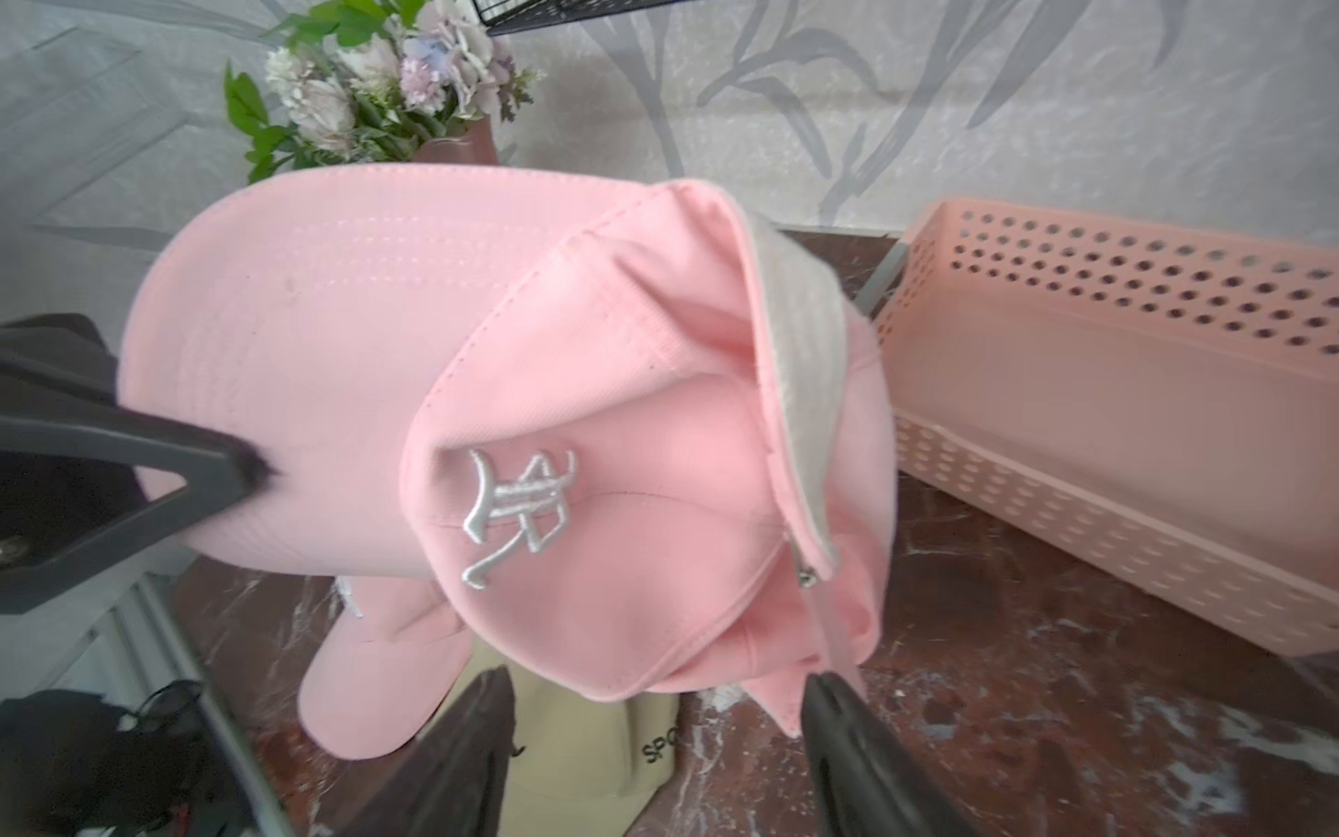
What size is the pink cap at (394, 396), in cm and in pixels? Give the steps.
Physical size ≈ 23.3 cm
Opposite edges: (124, 349), (894, 483)
Size in pixels = √((894 - 124)² + (483 - 349)²) = 782 px
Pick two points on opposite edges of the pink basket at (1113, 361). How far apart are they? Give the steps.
Physical size ≈ 22.4 cm
Opposite edges: (1095, 564), (1145, 223)
Size in pixels = √((1145 - 1095)² + (564 - 223)²) = 345 px
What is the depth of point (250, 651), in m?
0.492
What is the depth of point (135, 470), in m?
0.152
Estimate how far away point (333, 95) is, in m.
0.383
